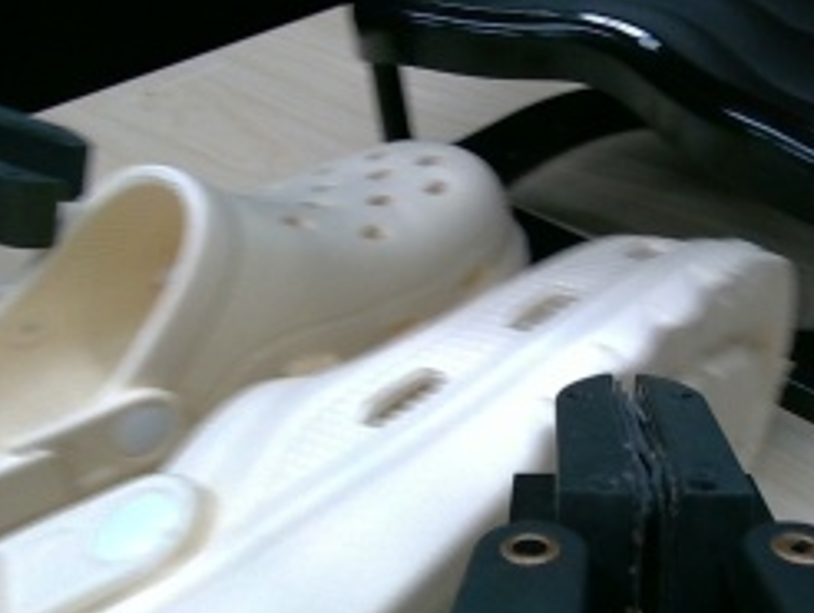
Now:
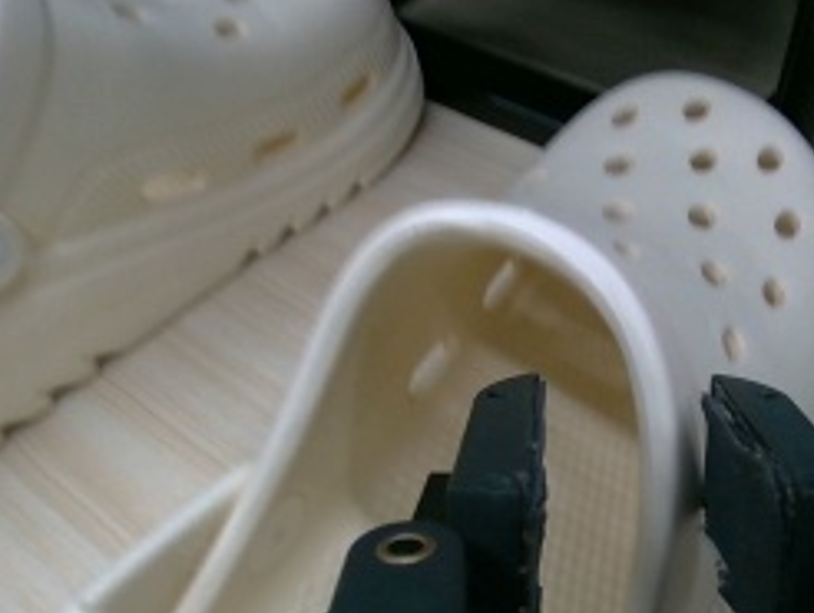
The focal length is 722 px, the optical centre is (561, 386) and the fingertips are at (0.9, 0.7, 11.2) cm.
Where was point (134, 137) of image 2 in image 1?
[280, 323]
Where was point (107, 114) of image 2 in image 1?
[262, 305]
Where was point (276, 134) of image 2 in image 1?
[401, 319]
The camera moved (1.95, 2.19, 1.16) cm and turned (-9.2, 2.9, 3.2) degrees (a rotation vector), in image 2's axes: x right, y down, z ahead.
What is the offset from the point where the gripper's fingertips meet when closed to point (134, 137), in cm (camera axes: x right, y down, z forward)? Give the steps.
Match in image 1: (280, 323)
Lens distortion: small
Corrected for the turn = (280, 323) rotated by (9.2, -2.9, -3.2) degrees = (222, 219)
Disparity in x = 222 − 134 = 88 px
Pixels from centre = 222 − 561 = -339 px
Depth = (focal length × move right − pixels from centre × move ahead) ÷ disparity = (722 × 1.95 − (-339) × 1.16) ÷ 88 = (1407.9 − (-393.24)) ÷ 88 = 1801.14 ÷ 88 = 20.5 cm
Right of the camera ≈ -12.3 cm
Down from the camera ≈ -7.2 cm
From the fingertips = (right, down, depth) − fingertips = (-12.3, -7.2, 20.5) − (0.9, 0.7, 11.2) = (-13.2, -7.9, 9.3) cm
Between the fingers? no
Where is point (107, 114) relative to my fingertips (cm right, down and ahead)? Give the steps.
Match in image 1: (262, 305)
Lens distortion: small
Corrected for the turn = (262, 305) rotated by (9.2, -2.9, -3.2) degrees = (201, 200)
Disparity in x = 201 − 107 = 94 px
Pixels from centre = 201 − 561 = -360 px
Depth = (focal length × move right − pixels from centre × move ahead) ÷ disparity = (722 × 1.95 − (-360) × 1.16) ÷ 94 = (1407.9 − (-417.6)) ÷ 94 = 1825.5 ÷ 94 = 19.4 cm
Right of the camera = (x − centre x) × depth ÷ focal length = (107 − 561) × 19.4 ÷ 722 = -12.2 cm
Down from the camera = (y − centre y) × depth ÷ focal length = (114 − 386) × 19.4 ÷ 722 = -7.3 cm
From the fingertips = (right, down, depth) − fingertips = (-12.2, -7.3, 19.4) − (0.9, 0.7, 11.2) = (-13.1, -8.0, 8.2) cm
Between the fingers? no
